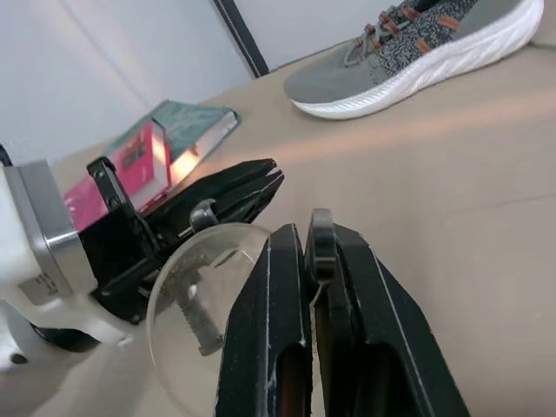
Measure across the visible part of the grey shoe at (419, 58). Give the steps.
Physical span: about 6.8 cm
Edges: (405, 24), (430, 85)
Span in pixels = sqrt((430 - 405)^2 + (85 - 24)^2) = 66 px
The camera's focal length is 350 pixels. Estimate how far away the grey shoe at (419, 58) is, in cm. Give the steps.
Depth = focal length * physical span / span in pixels = 350 * 6.8 / 66 = 36.1 cm
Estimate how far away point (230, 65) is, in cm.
78.9
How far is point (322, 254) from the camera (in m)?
0.067
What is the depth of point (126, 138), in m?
0.623
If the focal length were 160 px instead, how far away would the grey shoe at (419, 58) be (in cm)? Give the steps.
Depth = focal length * physical span / span in pixels = 160 * 6.8 / 66 = 16.5 cm
